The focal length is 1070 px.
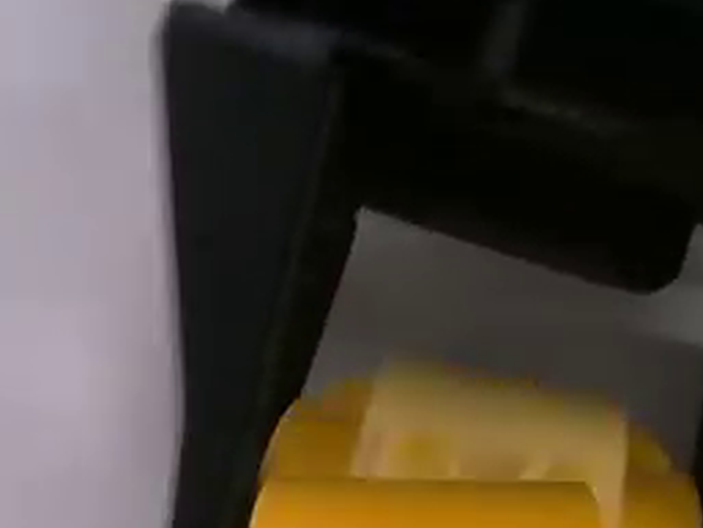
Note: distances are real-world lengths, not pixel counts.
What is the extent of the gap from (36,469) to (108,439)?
0.46 inches

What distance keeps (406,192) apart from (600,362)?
48 mm

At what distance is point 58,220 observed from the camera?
19.5 centimetres

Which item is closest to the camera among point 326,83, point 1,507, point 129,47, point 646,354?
point 326,83

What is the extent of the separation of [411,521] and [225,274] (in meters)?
0.042

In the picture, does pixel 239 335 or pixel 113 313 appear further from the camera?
pixel 113 313

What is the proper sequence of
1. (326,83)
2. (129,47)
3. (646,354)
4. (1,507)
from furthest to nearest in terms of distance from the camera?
(129,47) > (646,354) > (1,507) > (326,83)

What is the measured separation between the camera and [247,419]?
0.421 ft

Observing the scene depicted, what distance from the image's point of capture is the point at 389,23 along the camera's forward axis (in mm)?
126

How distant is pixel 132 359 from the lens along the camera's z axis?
0.178m

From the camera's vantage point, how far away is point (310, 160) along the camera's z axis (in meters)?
0.121

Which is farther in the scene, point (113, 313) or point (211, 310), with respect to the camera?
point (113, 313)

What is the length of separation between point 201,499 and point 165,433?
1.58 inches

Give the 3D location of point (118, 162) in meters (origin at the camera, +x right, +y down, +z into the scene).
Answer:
(-0.043, -0.018, 0.204)

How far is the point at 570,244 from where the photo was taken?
0.165m

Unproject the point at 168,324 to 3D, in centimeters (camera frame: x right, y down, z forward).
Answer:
(-3.1, 1.0, 18.3)

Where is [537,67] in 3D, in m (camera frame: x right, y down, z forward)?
(0.020, -0.021, 0.117)

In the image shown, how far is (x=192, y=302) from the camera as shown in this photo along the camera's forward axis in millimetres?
127

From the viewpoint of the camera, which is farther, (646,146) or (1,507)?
(1,507)

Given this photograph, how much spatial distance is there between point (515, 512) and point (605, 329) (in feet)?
0.312

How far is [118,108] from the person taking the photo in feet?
0.699

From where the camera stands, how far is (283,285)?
0.408 ft

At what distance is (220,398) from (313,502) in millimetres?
34
